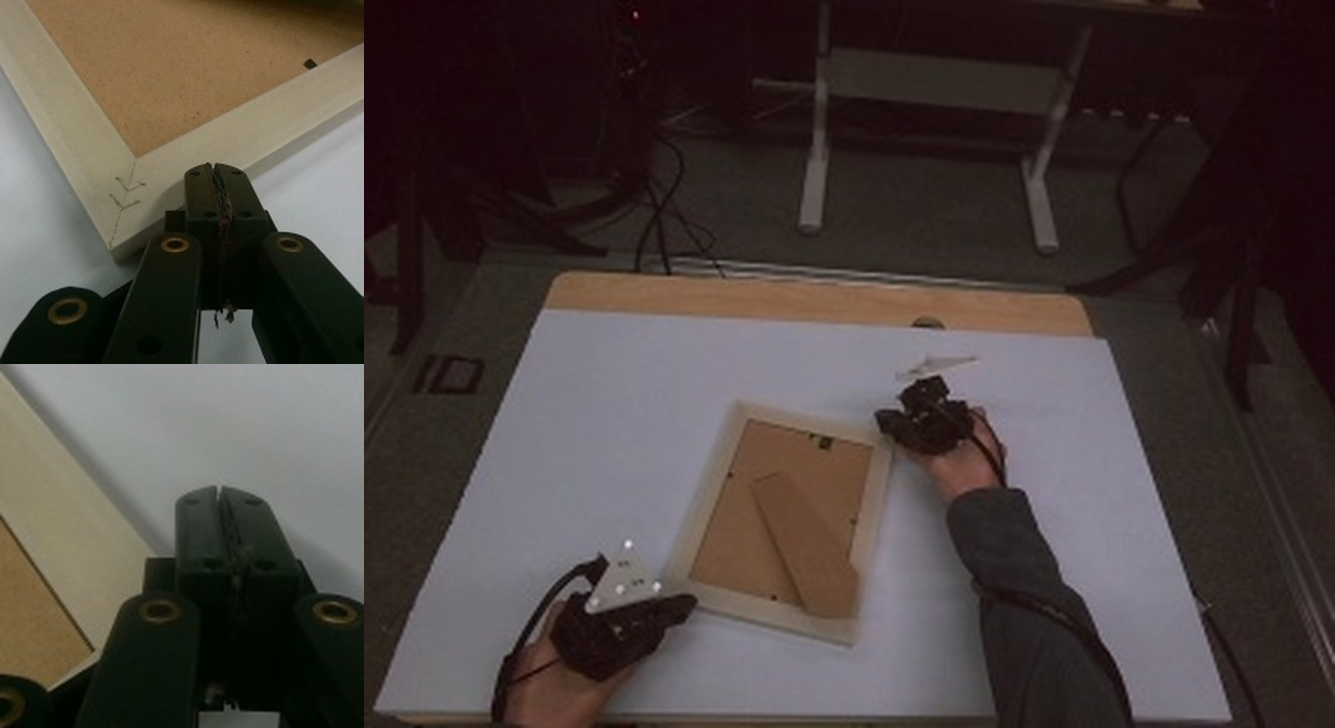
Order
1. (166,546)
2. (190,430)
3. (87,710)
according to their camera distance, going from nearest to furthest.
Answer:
(87,710)
(166,546)
(190,430)

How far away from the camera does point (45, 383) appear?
0.533 ft

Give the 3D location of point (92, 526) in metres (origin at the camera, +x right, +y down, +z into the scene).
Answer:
(-0.025, -0.006, 0.139)

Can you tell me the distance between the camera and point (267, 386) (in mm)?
156

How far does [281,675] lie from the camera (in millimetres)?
81

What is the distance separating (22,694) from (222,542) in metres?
0.042

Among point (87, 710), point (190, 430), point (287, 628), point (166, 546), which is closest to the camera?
point (87, 710)

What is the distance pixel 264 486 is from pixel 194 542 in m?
0.061

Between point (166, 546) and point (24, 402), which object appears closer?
point (166, 546)

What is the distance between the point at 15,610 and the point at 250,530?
6.1cm

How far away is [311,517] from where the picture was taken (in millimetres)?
138

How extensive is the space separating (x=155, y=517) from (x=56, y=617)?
4.1 cm

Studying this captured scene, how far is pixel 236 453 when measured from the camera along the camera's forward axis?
0.483ft

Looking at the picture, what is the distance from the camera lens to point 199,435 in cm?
15.1

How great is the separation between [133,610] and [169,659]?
0.040 ft

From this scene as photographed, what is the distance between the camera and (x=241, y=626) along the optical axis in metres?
0.082

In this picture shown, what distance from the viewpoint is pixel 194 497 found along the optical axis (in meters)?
0.105

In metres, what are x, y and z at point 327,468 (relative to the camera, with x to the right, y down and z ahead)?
(0.041, -0.022, 0.144)

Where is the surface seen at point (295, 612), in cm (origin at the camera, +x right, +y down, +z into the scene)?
(1.6, 0.9, 7.5)

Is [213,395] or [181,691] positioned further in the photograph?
[213,395]

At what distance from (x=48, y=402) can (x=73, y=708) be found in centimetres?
11.8

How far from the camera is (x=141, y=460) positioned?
0.487ft
